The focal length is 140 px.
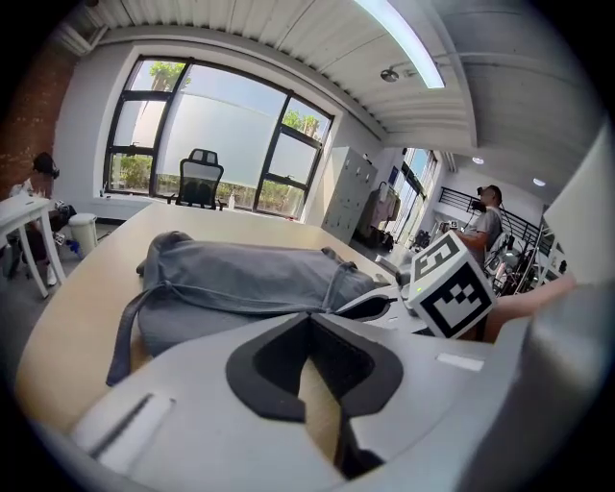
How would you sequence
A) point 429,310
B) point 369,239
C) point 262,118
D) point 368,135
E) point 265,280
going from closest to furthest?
point 429,310
point 265,280
point 262,118
point 368,135
point 369,239

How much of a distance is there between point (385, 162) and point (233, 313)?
4027mm

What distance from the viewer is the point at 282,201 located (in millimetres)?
2650

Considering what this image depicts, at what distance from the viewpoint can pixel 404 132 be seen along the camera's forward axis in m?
2.174

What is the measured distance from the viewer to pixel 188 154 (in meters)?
1.569

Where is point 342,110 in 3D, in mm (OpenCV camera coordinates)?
(654, -2333, 1975)

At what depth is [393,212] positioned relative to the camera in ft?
10.656

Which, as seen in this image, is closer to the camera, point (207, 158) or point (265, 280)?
point (265, 280)

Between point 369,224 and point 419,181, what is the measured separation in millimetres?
3735

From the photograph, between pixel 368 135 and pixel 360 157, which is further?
pixel 368 135

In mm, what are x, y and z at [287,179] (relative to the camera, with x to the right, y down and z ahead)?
(-314, -1153, 2460)

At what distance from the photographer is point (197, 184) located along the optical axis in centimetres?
139.3

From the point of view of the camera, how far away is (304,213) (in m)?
2.742

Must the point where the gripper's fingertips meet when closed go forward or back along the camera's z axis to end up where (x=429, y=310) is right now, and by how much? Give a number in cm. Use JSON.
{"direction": "back", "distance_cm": 2.0}

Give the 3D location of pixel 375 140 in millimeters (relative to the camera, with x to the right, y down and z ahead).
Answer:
(1510, -2225, 2567)

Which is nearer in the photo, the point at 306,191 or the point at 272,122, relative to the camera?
the point at 272,122

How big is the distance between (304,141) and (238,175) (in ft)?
4.161

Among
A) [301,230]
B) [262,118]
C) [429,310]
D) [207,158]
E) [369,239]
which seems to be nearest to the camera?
[429,310]

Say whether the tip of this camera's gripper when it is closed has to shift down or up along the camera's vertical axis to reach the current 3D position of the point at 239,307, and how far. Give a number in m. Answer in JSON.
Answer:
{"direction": "down", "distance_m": 0.046}

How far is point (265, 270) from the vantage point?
26.4cm

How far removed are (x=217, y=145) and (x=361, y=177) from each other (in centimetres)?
235.7

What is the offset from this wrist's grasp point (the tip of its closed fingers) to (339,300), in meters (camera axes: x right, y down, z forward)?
(0.056, 0.053, 0.146)

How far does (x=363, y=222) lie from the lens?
3.153 metres

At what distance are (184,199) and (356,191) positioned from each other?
2525 millimetres

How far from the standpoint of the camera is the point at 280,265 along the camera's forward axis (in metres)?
0.296

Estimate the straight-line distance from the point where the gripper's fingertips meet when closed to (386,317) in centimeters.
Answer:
9.5

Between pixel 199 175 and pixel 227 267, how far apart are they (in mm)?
1802
